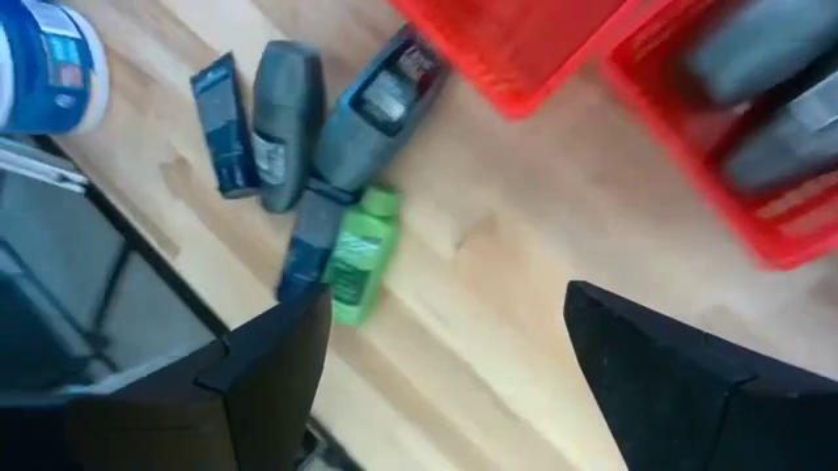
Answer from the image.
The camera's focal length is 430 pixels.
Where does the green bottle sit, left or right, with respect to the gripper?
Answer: left
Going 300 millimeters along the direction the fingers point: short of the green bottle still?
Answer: no
